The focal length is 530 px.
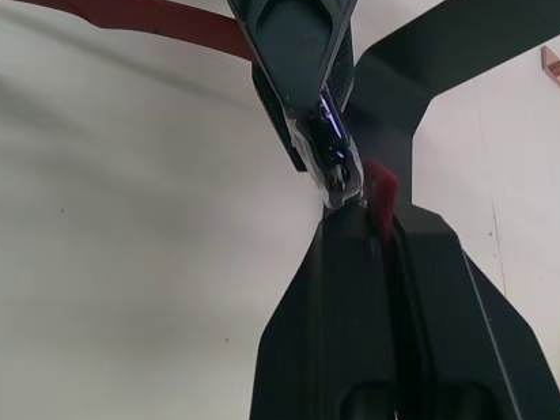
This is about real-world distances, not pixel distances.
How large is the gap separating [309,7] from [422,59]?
168 millimetres

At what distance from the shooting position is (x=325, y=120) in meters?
0.093

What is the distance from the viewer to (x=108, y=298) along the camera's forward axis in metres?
0.170

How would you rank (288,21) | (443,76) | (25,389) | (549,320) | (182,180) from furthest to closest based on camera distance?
(549,320), (443,76), (182,180), (25,389), (288,21)

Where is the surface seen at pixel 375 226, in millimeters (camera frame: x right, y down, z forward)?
(14, 2, 80)

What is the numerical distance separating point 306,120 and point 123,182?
0.105 metres

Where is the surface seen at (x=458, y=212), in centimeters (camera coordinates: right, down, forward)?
(9.8, 0.2, 29.2)

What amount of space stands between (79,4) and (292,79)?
0.075 m

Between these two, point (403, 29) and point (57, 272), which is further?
point (403, 29)

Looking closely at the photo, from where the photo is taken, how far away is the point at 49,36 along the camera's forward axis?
17.8 cm

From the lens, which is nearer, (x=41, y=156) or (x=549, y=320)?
(x=41, y=156)

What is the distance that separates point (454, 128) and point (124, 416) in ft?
0.770

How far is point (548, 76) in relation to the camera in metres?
0.420

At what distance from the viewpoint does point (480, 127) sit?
330mm

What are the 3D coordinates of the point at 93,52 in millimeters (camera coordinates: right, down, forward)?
(-64, -54, 186)

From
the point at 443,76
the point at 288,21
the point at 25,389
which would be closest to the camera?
the point at 288,21

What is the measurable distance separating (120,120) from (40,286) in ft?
0.196

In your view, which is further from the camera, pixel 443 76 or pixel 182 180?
pixel 443 76

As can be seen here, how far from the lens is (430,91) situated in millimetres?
263

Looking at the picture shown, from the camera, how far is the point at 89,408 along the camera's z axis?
0.159 metres

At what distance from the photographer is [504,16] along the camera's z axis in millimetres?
208

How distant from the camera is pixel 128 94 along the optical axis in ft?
0.624
